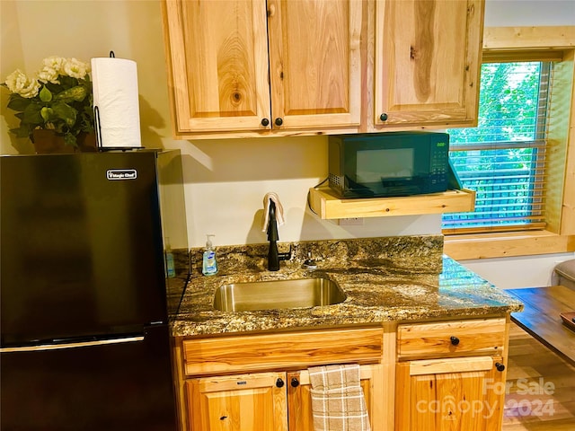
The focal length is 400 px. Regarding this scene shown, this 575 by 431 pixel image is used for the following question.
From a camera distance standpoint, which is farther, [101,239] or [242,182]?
[242,182]

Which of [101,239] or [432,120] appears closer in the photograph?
[101,239]

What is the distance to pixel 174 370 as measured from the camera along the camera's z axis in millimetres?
1517

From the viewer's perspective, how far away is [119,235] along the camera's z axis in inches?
53.2

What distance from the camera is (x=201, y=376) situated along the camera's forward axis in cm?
155

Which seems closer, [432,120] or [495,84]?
[432,120]

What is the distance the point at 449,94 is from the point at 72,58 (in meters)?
1.63

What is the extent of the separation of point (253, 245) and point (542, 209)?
2625 millimetres

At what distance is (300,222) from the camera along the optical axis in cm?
213

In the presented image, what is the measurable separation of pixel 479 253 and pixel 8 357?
307 centimetres

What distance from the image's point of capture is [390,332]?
158 centimetres

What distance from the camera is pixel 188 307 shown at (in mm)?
1629

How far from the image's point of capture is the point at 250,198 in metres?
2.08

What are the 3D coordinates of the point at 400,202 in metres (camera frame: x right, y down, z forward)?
(0.49, -0.06, 1.75)

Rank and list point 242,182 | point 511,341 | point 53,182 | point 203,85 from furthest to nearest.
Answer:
1. point 511,341
2. point 242,182
3. point 203,85
4. point 53,182

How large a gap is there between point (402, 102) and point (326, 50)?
388 millimetres

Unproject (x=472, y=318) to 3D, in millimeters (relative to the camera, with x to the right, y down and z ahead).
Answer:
(734, 409, 1586)

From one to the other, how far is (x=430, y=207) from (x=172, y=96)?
3.92 ft

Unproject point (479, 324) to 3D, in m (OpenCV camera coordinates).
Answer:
(0.76, 0.43, 1.58)

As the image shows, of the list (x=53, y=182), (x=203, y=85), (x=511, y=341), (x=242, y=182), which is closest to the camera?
(x=53, y=182)

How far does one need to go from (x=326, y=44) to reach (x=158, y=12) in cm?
85

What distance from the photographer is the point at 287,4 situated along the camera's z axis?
158cm

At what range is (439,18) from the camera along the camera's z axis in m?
1.65
